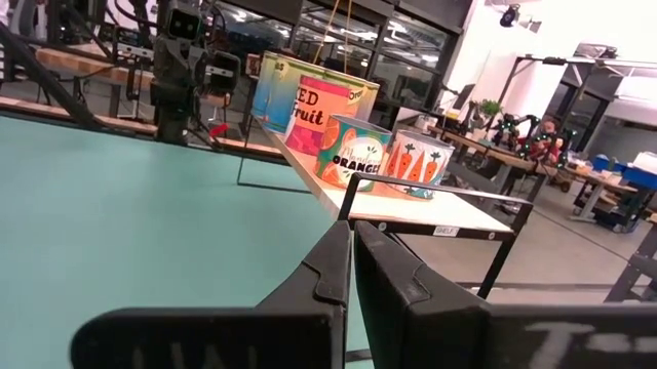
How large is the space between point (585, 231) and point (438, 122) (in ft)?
6.886

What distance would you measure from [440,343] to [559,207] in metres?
5.386

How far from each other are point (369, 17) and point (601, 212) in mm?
4083

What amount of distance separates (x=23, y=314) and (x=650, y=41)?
20.019 feet

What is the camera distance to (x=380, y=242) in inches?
3.46

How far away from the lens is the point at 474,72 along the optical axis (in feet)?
15.299

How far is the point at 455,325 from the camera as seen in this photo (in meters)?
0.042

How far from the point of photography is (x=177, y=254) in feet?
1.345

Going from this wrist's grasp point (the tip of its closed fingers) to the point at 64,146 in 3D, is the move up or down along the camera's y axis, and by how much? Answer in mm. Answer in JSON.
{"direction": "up", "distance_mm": 82}

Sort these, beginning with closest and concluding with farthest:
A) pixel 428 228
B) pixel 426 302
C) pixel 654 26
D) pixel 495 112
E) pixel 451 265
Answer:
pixel 426 302 → pixel 428 228 → pixel 451 265 → pixel 495 112 → pixel 654 26

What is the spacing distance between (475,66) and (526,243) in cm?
274.6

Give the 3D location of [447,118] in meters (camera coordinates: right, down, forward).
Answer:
(1.418, -0.731, 3.902)

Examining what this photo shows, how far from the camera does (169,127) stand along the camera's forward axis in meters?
0.761

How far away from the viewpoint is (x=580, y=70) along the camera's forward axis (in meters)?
4.494

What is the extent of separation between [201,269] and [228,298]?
0.193ft

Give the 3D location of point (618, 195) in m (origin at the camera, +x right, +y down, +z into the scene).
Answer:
(3.916, 0.200, 4.407)

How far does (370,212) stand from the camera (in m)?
0.277

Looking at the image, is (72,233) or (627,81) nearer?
(72,233)

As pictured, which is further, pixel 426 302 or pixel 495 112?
pixel 495 112

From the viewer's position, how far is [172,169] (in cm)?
64.9

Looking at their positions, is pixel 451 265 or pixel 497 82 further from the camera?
pixel 497 82

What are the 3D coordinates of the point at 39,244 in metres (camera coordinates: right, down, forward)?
(-0.310, 0.070, 0.356)

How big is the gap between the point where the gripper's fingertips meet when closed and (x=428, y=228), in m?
0.209

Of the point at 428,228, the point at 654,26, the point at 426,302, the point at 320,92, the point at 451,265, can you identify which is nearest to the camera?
the point at 426,302

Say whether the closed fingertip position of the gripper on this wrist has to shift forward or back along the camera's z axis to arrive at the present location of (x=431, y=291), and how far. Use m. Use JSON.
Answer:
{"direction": "back", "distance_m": 0.046}

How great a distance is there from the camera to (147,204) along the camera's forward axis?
501mm

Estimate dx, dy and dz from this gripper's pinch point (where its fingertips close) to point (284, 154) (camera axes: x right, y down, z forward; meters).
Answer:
(-0.063, -0.052, 0.312)
